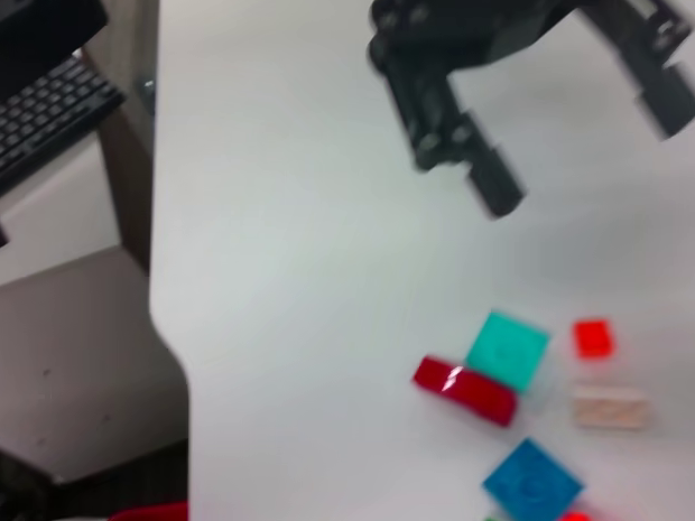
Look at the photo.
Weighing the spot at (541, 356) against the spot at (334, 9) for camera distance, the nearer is the spot at (541, 356).
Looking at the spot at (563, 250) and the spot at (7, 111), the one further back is the spot at (7, 111).
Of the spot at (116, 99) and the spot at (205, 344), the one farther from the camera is the spot at (116, 99).
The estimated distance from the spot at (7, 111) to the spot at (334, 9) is 45.4 centimetres.
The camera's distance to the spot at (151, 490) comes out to 109.5 centimetres.
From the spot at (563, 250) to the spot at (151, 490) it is 92.5 centimetres.
